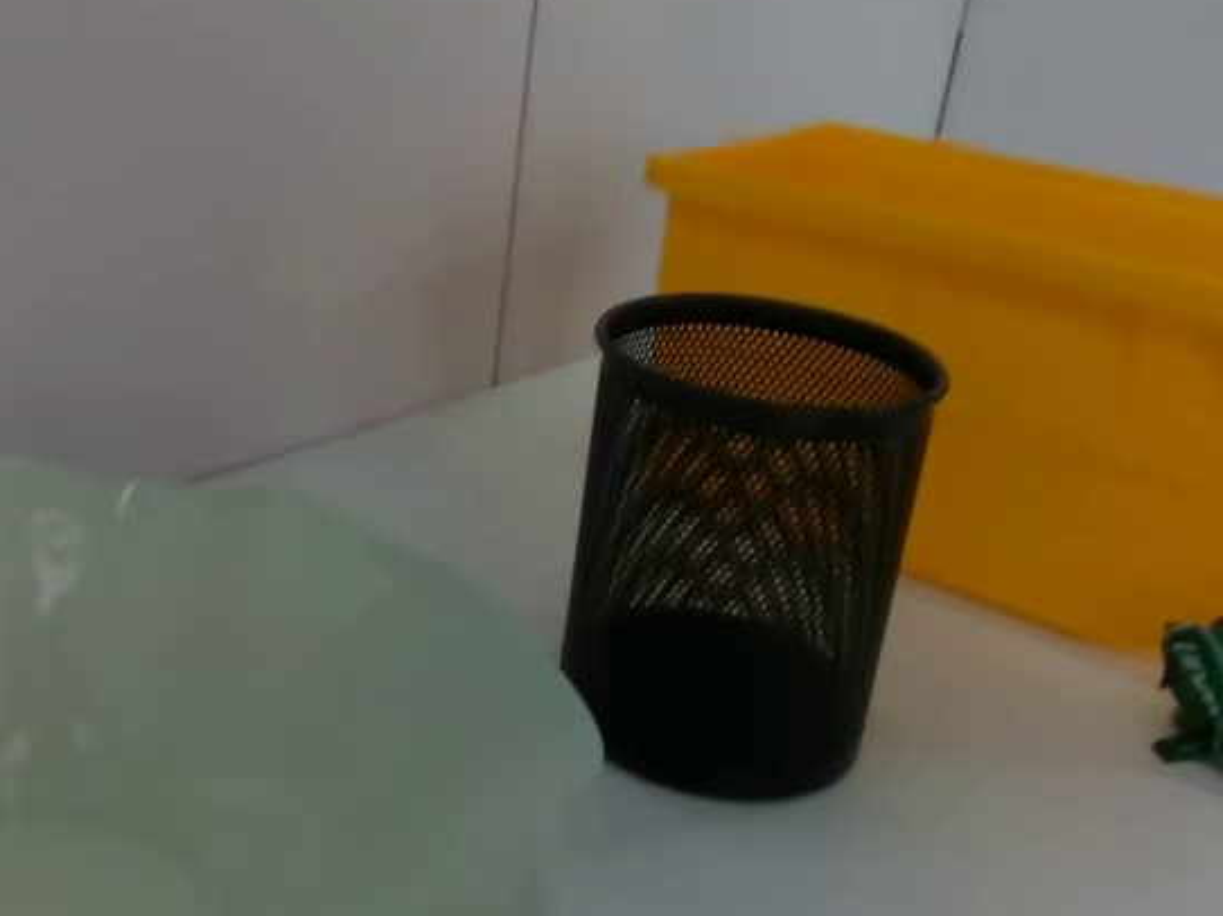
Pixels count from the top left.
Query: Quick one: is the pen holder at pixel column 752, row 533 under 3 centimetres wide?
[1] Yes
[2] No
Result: 2
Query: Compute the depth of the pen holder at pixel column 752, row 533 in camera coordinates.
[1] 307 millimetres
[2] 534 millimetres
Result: 1
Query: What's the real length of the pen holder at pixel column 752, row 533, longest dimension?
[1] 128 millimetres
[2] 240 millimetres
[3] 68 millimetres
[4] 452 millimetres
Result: 1
